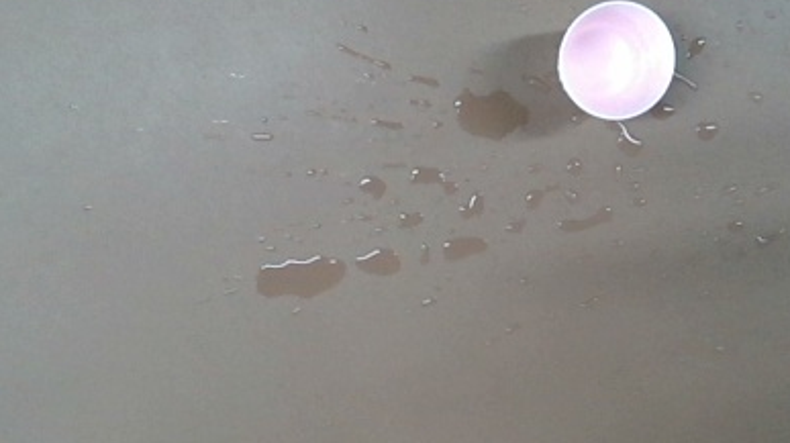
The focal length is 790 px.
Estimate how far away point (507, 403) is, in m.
0.660
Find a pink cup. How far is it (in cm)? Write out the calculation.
Position in the image: (621, 82)
Edge pixels: (558, 60), (674, 60)
Apparent size = 674 - 558 = 116 px
Actual size ≈ 8.3 cm
Distance = focal length · actual size / apparent size = 790 · 8.3 / 116 = 56.5 cm
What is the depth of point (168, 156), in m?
0.629
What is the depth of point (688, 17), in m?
0.596
